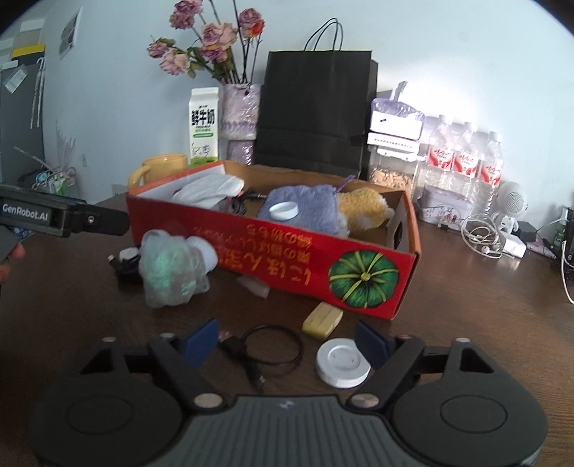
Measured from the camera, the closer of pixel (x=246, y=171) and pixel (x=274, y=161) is pixel (x=246, y=171).
